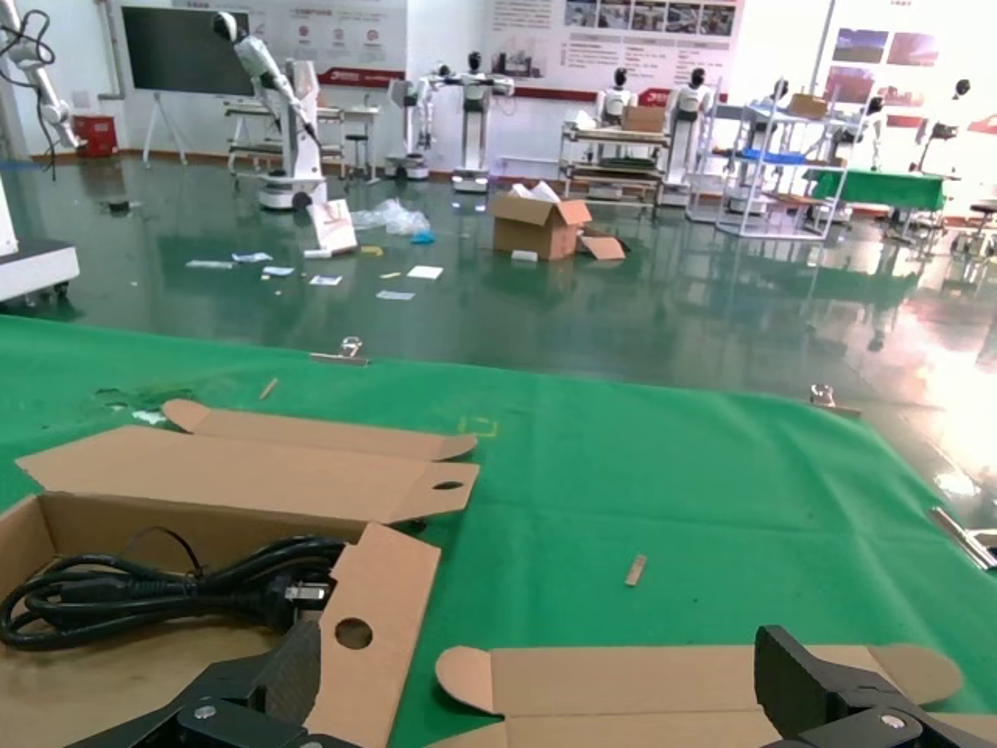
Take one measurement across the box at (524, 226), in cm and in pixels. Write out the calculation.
Actual span ≈ 56.8 cm
Endpoints: (494, 224), (576, 231)
Apparent span = √((576 - 494)² + (231 - 224)²) = 82 px
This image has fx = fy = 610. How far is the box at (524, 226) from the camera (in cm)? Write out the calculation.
Depth = focal length × actual span / apparent span = 610 × 56.8 / 82 = 422.5 cm
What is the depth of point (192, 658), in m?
0.348
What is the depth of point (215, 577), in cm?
36.7
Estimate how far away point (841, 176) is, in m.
5.120
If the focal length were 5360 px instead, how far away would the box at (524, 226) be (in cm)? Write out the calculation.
Depth = focal length × actual span / apparent span = 5360 × 56.8 / 82 = 3712.8 cm
